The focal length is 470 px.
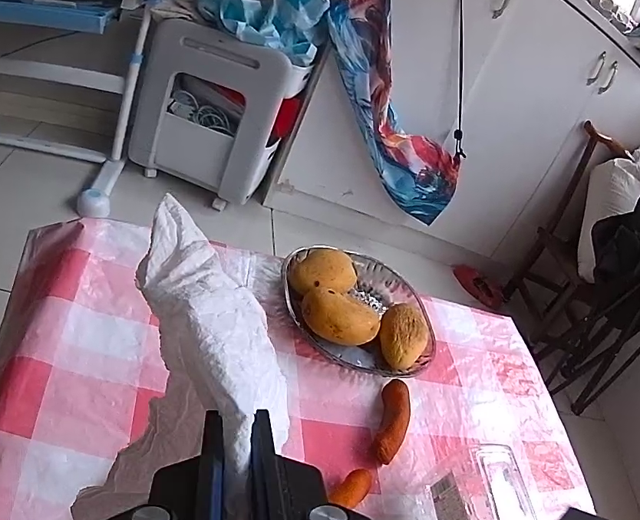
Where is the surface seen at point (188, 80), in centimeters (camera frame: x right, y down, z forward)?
(-31.8, -46.5, 111.8)

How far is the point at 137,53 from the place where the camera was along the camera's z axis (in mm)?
1058

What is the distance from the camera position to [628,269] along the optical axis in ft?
3.52

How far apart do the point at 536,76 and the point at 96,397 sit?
1.39 metres

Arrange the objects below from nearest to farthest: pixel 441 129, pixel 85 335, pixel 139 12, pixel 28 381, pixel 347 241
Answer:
pixel 28 381 < pixel 85 335 < pixel 139 12 < pixel 441 129 < pixel 347 241

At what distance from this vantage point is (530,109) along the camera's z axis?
127.9 cm

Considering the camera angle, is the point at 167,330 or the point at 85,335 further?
the point at 85,335

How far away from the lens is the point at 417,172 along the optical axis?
1.29 metres

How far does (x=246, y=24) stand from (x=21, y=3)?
19.88 inches

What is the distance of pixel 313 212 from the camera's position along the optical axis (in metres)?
1.42

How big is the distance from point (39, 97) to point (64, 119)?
0.389 feet

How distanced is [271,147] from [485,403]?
95.4cm

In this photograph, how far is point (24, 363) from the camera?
0.25 m

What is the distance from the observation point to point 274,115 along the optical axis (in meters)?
1.11

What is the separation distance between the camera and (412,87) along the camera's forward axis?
3.927 feet

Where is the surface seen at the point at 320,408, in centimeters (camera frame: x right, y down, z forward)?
(0.2, 10.7, 33.2)

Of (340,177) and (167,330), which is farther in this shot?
(340,177)
